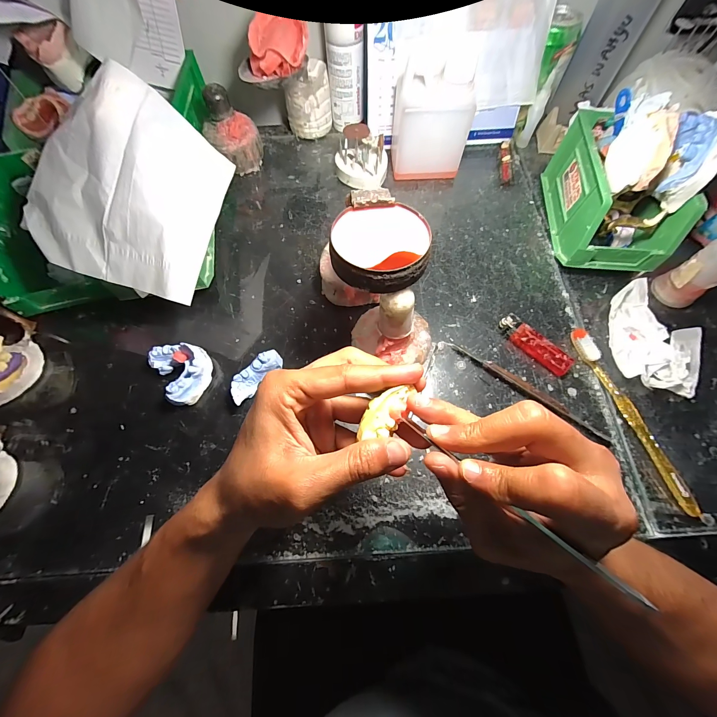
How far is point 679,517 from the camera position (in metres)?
0.276

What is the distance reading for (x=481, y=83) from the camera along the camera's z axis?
1.339 feet

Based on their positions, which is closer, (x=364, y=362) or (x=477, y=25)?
(x=364, y=362)

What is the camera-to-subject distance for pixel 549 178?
414 mm

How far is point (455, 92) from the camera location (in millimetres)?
354

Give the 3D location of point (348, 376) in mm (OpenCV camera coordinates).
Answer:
(-6, 11, 179)

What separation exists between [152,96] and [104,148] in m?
0.067

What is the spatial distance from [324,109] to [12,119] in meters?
0.373

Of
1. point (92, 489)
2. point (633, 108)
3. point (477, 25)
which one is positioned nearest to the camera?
point (92, 489)

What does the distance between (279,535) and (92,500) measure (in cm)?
18.1

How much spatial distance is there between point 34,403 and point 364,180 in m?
0.479

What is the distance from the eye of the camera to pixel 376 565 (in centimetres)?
26.8

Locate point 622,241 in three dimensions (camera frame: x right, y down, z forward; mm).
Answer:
(323, -142, 376)

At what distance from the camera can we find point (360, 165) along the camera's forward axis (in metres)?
0.412

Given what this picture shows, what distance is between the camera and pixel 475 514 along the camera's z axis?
16.5 centimetres

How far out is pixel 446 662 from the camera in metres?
0.397

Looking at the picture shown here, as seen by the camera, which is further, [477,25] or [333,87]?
[333,87]

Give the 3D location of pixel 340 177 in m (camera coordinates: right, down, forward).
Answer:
(-0.026, -0.255, 0.434)

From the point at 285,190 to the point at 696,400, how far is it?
0.544 meters

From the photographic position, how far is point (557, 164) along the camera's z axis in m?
0.400

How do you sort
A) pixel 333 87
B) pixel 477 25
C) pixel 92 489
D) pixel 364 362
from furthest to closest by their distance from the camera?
pixel 333 87
pixel 477 25
pixel 92 489
pixel 364 362

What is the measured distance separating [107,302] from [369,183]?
35.3cm

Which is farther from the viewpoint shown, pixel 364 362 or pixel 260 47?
pixel 260 47
